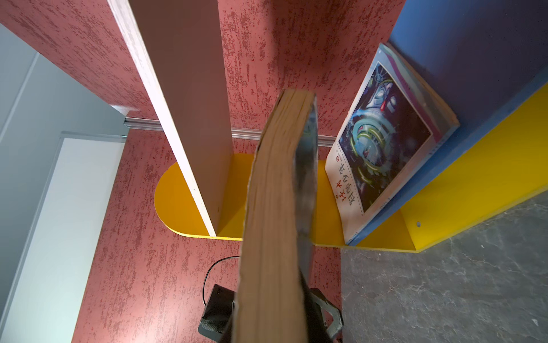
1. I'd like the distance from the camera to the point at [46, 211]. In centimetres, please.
approx. 75.9 centimeters
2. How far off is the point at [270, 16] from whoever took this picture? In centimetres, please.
approx. 38.1 centimeters
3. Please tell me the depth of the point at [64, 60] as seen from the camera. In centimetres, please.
approx. 53.1 centimeters
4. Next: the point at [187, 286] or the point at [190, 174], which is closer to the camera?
the point at [190, 174]
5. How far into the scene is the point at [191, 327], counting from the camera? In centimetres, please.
approx. 68.8 centimeters
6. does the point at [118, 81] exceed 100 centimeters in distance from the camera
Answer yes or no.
no
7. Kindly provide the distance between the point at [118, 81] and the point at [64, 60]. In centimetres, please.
approx. 12.2 centimeters
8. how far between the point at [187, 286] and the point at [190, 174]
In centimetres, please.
approx. 67.6 centimeters
